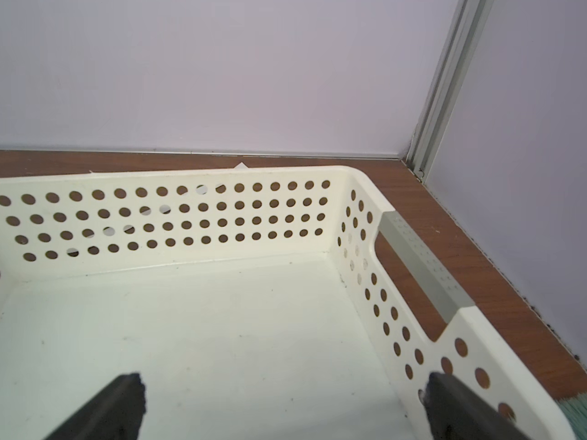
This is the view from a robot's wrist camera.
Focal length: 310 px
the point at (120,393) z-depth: 7.7 cm
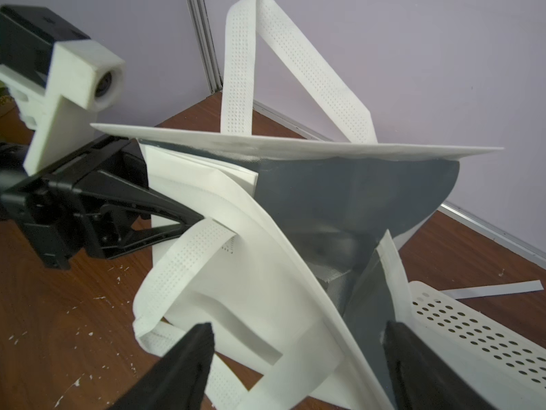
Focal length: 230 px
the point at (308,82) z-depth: 15.5 cm
